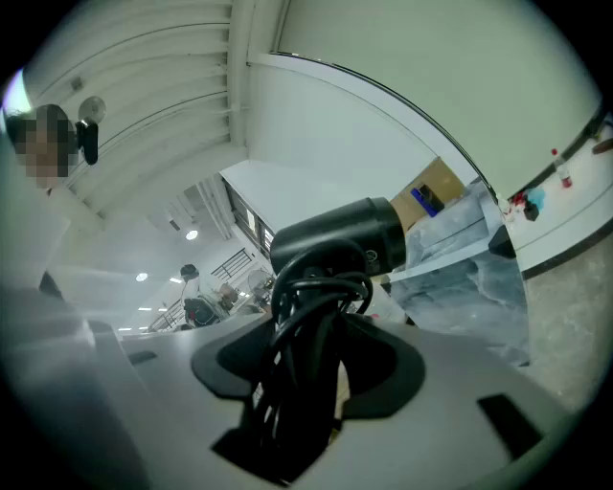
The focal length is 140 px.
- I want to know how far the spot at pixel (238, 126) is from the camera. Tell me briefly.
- From the lens, the spot at pixel (238, 126) is about 130.3 centimetres away.
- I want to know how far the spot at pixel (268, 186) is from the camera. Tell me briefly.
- From the lens, the spot at pixel (268, 186) is about 181.1 centimetres away.
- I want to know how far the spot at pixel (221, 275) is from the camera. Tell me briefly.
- From the lens, the spot at pixel (221, 275) is about 607.2 centimetres away.
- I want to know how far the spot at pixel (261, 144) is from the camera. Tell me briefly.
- From the lens, the spot at pixel (261, 144) is about 138.1 centimetres away.
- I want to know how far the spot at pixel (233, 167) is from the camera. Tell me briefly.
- From the lens, the spot at pixel (233, 167) is about 224.7 centimetres away.
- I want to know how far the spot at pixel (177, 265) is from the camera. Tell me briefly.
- From the lens, the spot at pixel (177, 265) is about 516.6 centimetres away.
